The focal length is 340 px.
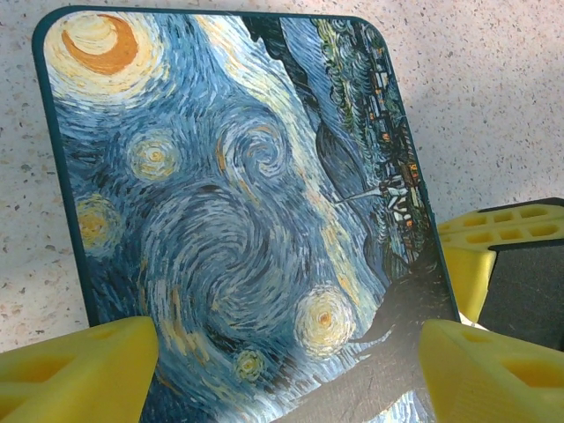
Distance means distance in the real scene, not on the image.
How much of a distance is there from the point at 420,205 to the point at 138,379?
116 mm

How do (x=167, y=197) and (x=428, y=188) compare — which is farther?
(x=428, y=188)

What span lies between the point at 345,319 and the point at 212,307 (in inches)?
1.84

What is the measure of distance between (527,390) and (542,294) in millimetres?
97

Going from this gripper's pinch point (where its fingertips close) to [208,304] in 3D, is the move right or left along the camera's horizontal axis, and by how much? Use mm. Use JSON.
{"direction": "left", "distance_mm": 23}

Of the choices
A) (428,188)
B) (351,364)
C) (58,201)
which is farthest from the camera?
(428,188)

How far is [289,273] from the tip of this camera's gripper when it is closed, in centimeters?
2.5

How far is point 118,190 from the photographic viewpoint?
0.097 m

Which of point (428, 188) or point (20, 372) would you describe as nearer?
point (20, 372)

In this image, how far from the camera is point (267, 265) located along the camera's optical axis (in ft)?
0.364

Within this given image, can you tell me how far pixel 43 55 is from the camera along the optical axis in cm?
9.5

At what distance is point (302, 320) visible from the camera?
113mm

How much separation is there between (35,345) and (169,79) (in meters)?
0.080

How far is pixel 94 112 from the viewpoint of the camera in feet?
0.320

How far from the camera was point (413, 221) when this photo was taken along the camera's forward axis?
0.448 ft

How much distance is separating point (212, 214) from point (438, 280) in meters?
0.094

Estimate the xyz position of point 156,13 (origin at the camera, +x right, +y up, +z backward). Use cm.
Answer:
(-4.0, 6.3, -10.9)

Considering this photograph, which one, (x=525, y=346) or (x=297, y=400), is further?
(x=297, y=400)

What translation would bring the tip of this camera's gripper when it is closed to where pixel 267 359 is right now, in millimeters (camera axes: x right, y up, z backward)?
(-6, -12, -14)

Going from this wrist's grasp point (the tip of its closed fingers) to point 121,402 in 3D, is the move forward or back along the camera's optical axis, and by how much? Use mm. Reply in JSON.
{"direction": "back", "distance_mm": 17}

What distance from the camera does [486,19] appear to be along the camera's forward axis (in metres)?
0.297

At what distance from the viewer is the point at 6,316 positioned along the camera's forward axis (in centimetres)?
14.4

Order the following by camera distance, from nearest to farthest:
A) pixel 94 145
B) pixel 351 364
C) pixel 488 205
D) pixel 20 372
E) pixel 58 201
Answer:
pixel 20 372
pixel 94 145
pixel 351 364
pixel 58 201
pixel 488 205

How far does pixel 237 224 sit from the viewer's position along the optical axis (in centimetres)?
10.9

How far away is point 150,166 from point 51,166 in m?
0.089

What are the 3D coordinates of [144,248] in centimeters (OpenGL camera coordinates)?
(-3.9, -1.1, -9.8)

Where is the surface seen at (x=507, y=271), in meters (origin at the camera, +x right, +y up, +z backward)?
(0.090, -0.024, -0.136)
